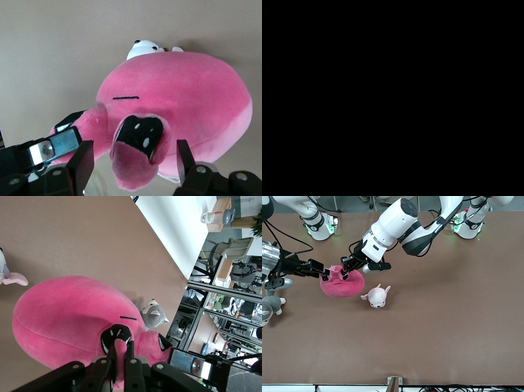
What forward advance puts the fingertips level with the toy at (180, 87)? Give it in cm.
~5.8 centimeters.

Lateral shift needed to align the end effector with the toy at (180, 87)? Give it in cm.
4.4 centimeters to the right.

